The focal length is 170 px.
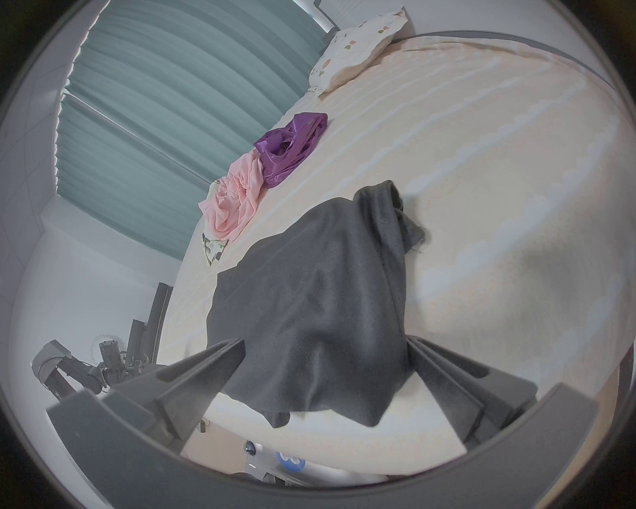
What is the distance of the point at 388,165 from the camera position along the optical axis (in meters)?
0.164

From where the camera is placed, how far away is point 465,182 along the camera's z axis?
0.330ft

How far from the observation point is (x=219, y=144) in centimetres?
127.8

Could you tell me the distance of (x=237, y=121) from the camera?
1157 mm

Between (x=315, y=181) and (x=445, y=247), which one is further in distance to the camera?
(x=315, y=181)

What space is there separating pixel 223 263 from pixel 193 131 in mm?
1586

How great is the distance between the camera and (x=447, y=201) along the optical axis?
0.352 ft

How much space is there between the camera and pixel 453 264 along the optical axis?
9.1 cm

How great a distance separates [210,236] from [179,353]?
0.412 meters

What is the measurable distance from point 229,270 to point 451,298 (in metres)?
0.310

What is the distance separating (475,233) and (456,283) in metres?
0.036

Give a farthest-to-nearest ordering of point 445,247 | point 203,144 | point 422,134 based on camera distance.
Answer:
1. point 203,144
2. point 422,134
3. point 445,247

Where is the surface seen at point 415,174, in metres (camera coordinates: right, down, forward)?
(0.090, -0.075, 0.136)

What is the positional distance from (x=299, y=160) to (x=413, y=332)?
13.50 inches

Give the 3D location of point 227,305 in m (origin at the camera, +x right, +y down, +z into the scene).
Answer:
(-0.133, 0.075, 0.232)

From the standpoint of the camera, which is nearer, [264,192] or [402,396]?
[402,396]

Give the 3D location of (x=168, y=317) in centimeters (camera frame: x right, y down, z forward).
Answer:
(-95.1, 39.4, 84.2)

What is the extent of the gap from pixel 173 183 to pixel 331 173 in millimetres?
2072

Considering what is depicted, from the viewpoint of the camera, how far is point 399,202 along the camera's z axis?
0.122 m

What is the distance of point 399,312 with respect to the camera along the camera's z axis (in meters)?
0.098

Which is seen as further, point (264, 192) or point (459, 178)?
point (264, 192)

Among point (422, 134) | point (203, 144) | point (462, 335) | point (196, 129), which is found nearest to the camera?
point (462, 335)

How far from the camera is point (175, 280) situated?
7.134ft
